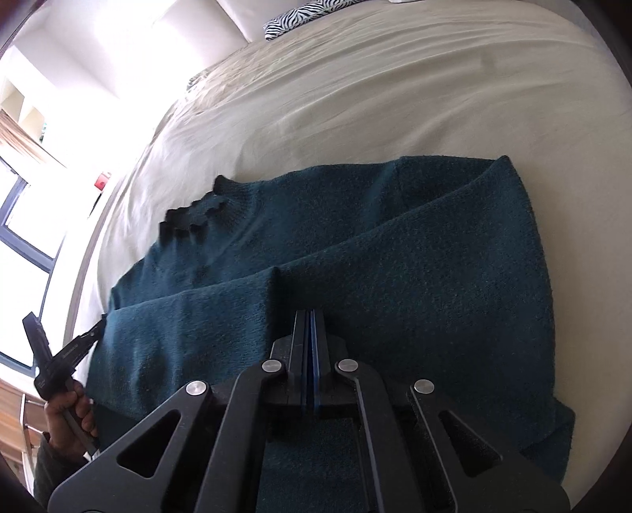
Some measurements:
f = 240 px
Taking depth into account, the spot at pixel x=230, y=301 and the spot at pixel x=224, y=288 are 0.5 inches apart.
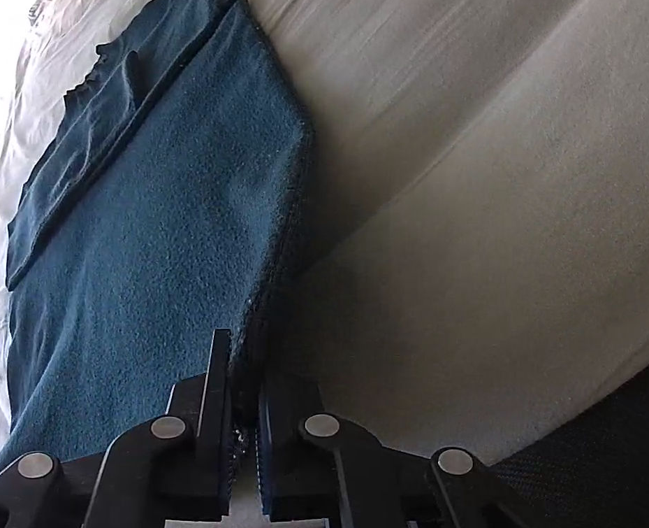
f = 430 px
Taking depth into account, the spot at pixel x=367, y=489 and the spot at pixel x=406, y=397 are 4.1 inches apart.
